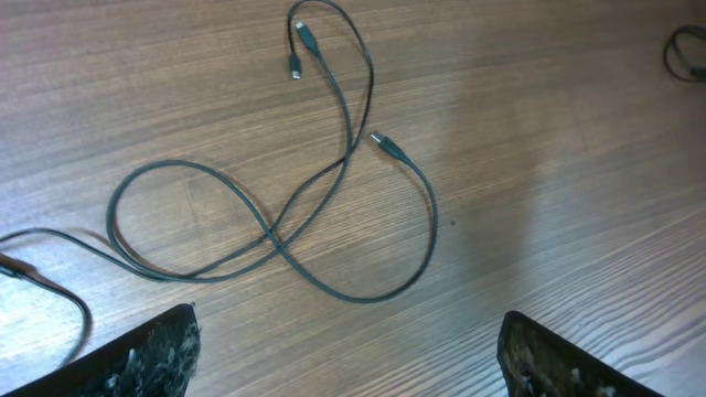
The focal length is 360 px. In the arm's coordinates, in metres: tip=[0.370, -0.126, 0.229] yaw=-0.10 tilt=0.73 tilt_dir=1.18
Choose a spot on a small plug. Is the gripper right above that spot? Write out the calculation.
Small plug: pixel (388, 147)
Spot straight below the gripper: (283, 296)
Offset right in the image: about 0.100 m
Offset up in the image: about 0.154 m
Image right, in the arm's axes = (cos(yaw), sin(yaw)) = (cos(-0.10), sin(-0.10)) = (0.995, -0.100)
Image up, in the arm's axes = (-sin(yaw), cos(yaw)) = (0.100, 0.995)
Move = offset right * image right + offset up * image up = 0.100 * (0.995, -0.100) + 0.154 * (0.100, 0.995) = (0.115, 0.143) m
Goal = tip + move = (0.370, -0.126) + (0.115, 0.143) = (0.485, 0.017) m
Distance to move = sqrt(0.115^2 + 0.143^2) = 0.184 m
Lined up (within 0.02 m)? 0.184 >= 0.02, so no
